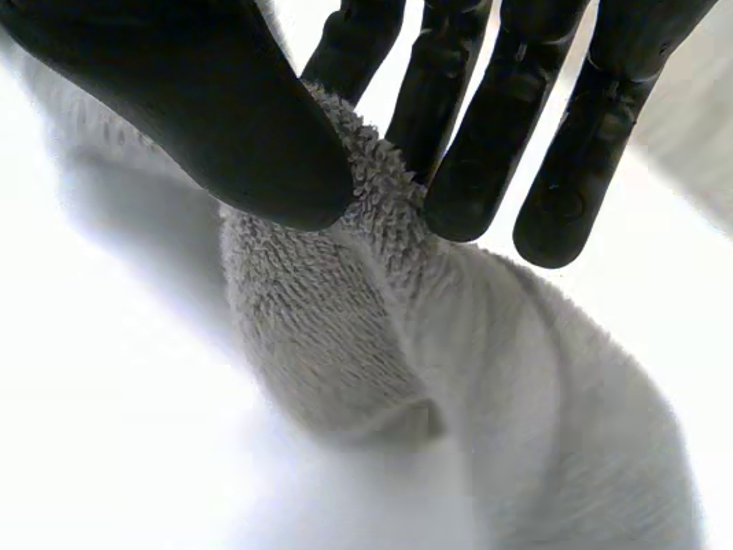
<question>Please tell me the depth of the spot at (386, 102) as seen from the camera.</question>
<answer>53.5 centimetres</answer>
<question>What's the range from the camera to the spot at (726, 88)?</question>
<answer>59.1 centimetres</answer>
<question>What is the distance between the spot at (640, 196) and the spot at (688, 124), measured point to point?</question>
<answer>11.3 centimetres</answer>
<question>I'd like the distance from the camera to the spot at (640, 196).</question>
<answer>61.8 centimetres</answer>
